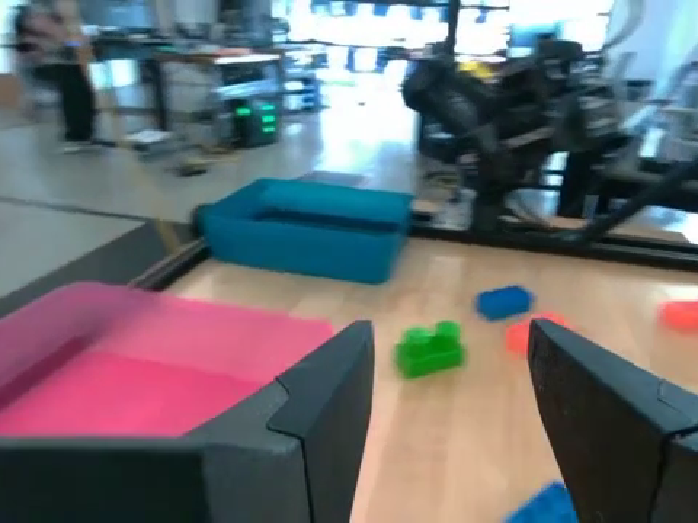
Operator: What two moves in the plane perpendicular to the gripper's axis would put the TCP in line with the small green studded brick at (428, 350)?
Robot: right: 10 mm, then down: 169 mm
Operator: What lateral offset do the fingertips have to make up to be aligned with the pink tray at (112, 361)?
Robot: left: 282 mm
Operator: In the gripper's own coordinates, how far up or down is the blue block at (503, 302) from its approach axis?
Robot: down: 168 mm
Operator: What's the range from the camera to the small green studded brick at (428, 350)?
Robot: 440 mm
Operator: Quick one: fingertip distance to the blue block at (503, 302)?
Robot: 441 mm
